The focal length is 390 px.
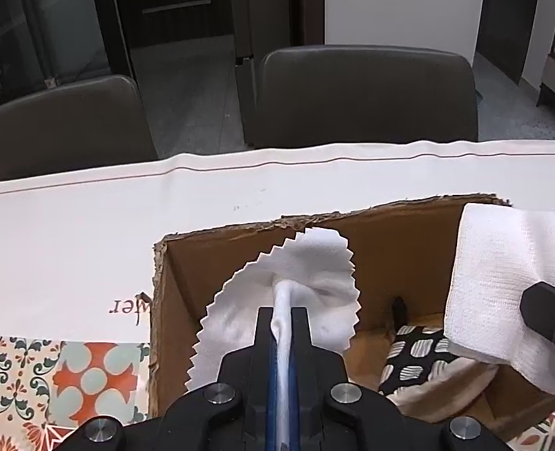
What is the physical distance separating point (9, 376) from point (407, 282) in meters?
0.400

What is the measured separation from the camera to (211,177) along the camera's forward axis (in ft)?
1.691

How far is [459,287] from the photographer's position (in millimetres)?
134

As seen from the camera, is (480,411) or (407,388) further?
(480,411)

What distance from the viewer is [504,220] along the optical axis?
0.142m

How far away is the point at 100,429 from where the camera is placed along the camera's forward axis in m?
0.063

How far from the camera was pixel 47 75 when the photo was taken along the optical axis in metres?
1.307

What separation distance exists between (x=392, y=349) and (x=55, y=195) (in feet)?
1.659

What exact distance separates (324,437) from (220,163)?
49.0 centimetres

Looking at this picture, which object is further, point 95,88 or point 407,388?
point 95,88

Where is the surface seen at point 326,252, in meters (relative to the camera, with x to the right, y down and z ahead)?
(0.017, 0.009, 0.132)

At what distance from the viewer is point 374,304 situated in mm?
302

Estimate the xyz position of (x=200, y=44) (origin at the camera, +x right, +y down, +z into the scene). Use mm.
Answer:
(-673, -1578, 3041)

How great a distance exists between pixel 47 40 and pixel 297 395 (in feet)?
5.442

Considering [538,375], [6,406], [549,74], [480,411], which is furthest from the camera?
[549,74]

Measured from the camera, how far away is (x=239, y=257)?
242 mm

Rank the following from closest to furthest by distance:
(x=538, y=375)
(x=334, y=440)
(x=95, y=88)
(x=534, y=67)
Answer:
1. (x=334, y=440)
2. (x=538, y=375)
3. (x=95, y=88)
4. (x=534, y=67)

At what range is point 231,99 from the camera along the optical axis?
2.235 metres

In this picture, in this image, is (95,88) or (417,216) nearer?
(417,216)

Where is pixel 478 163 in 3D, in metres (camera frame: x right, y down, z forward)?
(0.299, -0.091, 0.511)

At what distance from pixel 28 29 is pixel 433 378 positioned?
1683 mm

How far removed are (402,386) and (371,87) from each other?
468mm

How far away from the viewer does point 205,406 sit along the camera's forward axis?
2.89 inches
